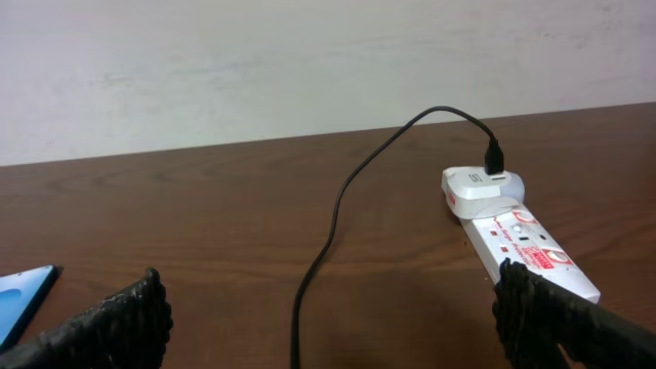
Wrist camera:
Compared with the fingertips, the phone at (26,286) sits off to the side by 32.0 cm left.
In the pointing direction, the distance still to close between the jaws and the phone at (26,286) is 20.0 cm.
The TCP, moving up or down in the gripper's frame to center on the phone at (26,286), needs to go 17.5 cm down.
